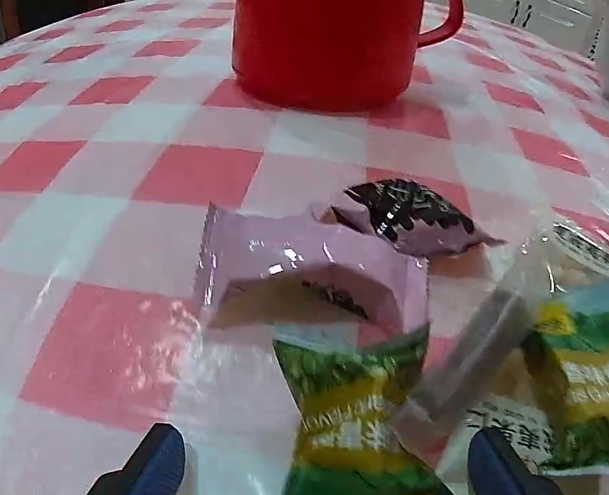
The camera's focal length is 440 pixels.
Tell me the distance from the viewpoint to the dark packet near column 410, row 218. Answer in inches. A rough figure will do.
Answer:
Roughly 7in.
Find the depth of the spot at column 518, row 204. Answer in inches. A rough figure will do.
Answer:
Roughly 9in.
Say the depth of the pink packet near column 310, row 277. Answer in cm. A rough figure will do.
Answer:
Roughly 15cm.
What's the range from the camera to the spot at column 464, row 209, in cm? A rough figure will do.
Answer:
Roughly 22cm.
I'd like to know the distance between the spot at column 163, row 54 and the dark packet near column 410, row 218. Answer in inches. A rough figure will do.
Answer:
Roughly 13in.
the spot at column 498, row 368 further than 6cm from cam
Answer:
Yes.
